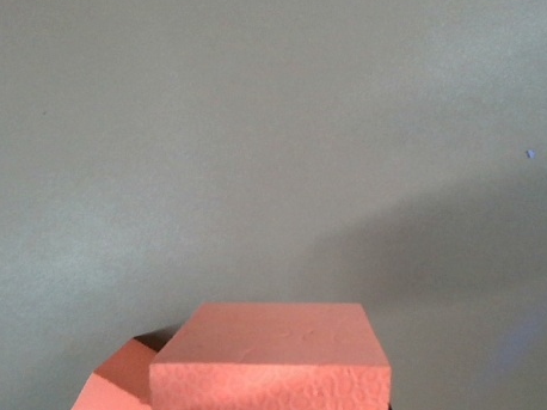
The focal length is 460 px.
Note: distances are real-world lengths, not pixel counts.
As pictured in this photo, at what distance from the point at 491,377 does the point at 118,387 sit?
0.778ft

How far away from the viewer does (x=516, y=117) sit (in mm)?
286

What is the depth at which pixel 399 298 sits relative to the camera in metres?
0.298

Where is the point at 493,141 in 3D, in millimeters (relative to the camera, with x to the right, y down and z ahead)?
(141, -40, 288)

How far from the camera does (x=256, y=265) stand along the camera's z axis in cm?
30.5

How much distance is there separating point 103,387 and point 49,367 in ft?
0.290

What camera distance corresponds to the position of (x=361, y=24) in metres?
0.292

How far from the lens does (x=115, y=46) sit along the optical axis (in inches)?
11.99

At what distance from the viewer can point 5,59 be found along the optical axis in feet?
1.018

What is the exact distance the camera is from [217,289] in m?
0.307

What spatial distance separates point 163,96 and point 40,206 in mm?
109

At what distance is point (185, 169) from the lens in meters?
0.305

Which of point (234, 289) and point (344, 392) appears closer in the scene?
point (344, 392)

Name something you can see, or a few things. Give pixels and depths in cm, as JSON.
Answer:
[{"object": "orange block", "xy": [269, 408], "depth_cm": 11.1}]

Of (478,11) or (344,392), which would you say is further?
(478,11)

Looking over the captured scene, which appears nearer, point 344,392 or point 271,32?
point 344,392

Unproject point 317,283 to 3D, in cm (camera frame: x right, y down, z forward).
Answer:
(2.9, 5.2, 30.2)

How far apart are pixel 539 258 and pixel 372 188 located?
120 mm
